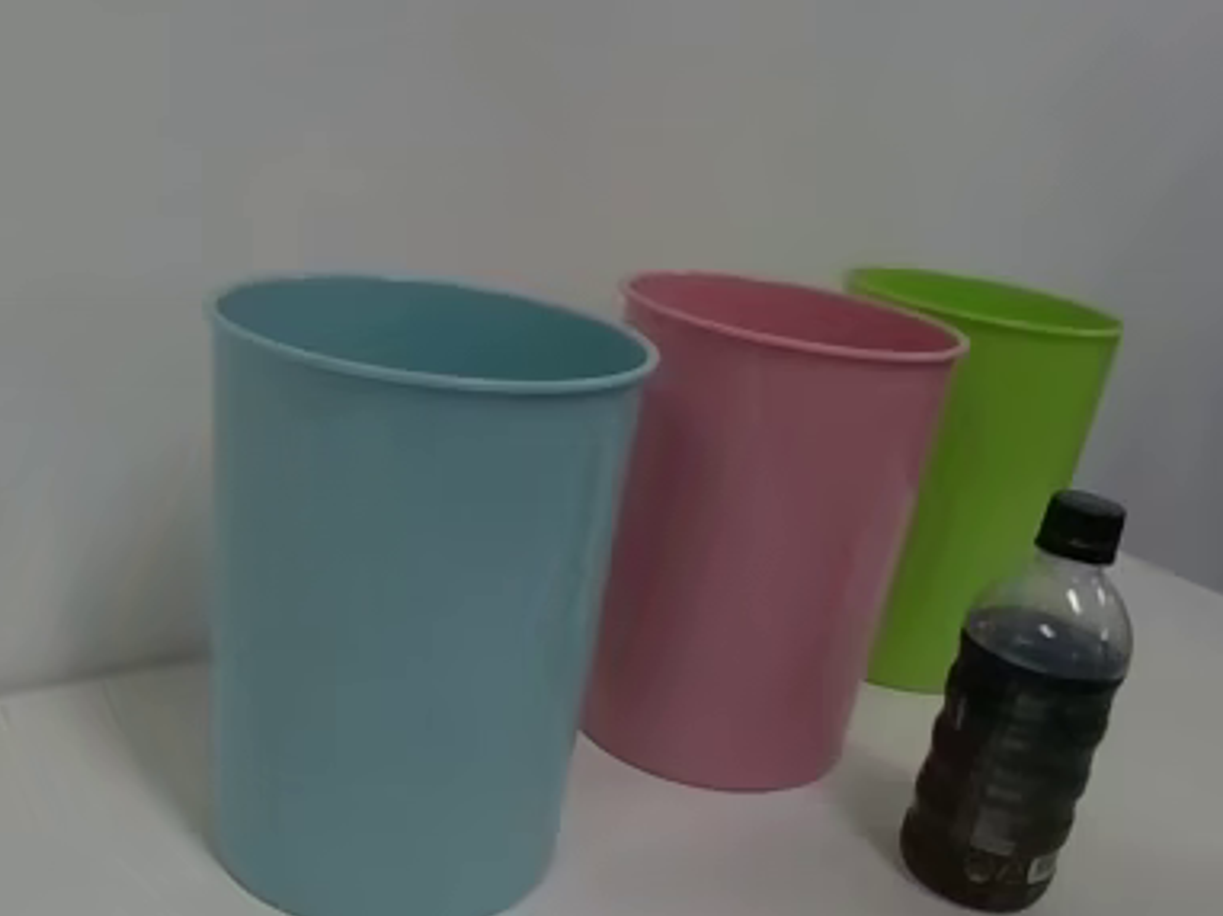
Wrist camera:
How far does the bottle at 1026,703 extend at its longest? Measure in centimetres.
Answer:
It's 16.9cm long.
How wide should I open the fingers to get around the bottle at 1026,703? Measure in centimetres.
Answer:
6.0cm wide.
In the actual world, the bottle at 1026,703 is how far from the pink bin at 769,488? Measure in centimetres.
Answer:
About 12.8cm.
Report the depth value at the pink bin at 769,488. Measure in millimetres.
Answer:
About 504mm.
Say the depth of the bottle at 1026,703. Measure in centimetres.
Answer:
Looks like 47.0cm.
